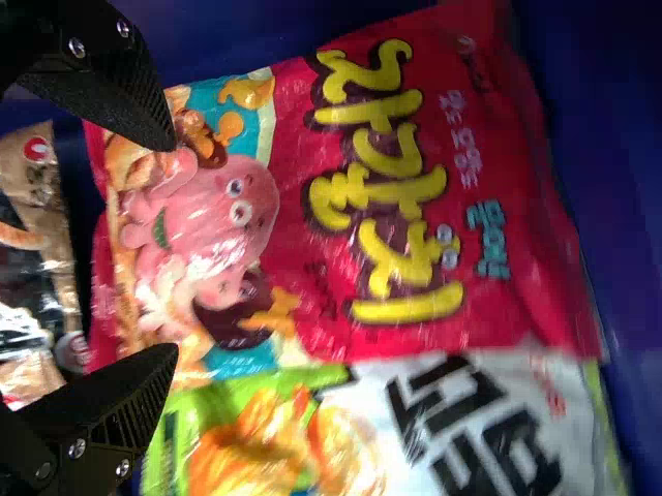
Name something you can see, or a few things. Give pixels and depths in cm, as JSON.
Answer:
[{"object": "red snack bag", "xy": [415, 208], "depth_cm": 16.2}, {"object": "brown bag", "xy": [31, 257], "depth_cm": 22.8}]

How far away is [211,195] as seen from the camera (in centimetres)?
17.8

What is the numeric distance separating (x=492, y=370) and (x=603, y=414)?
5.0cm

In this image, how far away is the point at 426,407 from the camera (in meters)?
0.174

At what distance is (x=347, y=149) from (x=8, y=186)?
0.653 feet

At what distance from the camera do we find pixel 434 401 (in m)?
0.174

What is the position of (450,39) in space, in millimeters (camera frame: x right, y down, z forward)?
(52, -94, 183)

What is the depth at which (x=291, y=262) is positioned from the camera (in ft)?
0.558

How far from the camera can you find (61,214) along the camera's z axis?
9.23 inches

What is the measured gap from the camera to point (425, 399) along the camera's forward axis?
0.573ft

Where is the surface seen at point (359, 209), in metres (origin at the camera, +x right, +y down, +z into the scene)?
(0.009, -0.015, 0.164)

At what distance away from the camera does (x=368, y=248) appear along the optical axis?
16.2cm

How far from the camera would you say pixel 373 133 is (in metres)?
0.168

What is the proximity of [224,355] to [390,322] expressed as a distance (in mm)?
78

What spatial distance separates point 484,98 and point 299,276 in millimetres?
110
